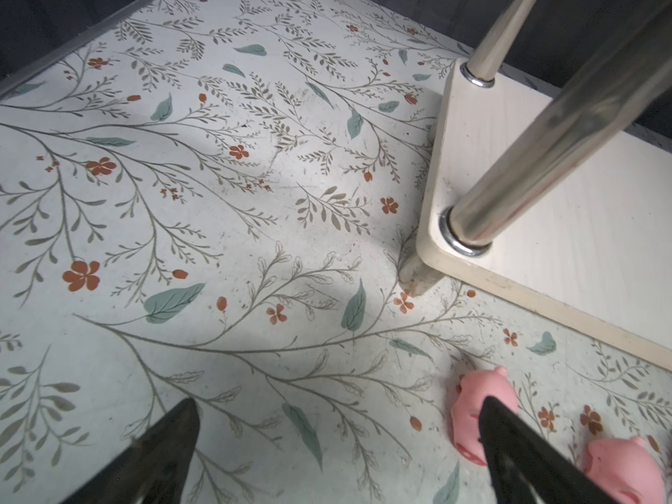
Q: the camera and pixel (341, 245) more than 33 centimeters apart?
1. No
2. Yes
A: 1
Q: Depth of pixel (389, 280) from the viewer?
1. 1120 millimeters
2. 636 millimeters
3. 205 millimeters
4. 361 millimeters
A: 3
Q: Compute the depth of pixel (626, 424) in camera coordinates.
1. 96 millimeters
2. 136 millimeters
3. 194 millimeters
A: 3
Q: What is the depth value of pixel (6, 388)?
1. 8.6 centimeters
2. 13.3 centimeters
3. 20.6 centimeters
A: 2
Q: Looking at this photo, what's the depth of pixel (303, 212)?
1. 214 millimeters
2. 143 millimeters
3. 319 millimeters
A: 1
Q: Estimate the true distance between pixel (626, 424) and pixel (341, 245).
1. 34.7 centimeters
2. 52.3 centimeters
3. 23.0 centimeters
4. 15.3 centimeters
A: 3
